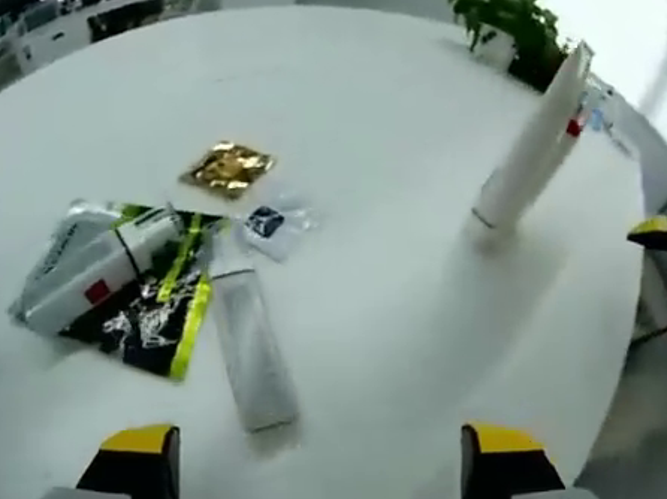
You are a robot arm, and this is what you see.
How far away from the viewer does the surface at [455, 186] sit?
[1] 7.5 centimetres
[2] 60.8 centimetres
[3] 15.1 centimetres
[4] 30.3 centimetres
-> 4
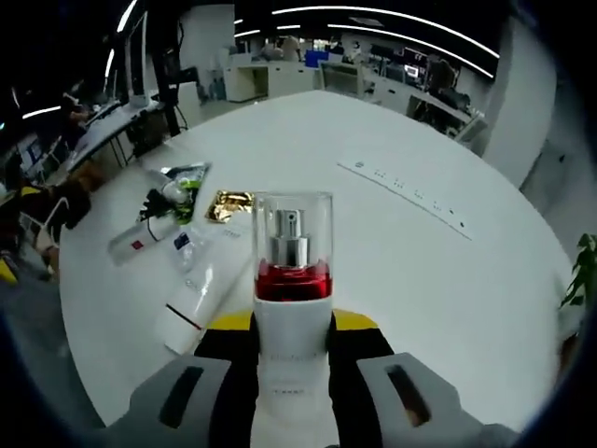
How far away from the viewer does the surface at [180, 244] sit?
[1] 42.7 centimetres
[2] 12.1 centimetres
[3] 80.0 centimetres
[4] 22.7 centimetres
-> 4
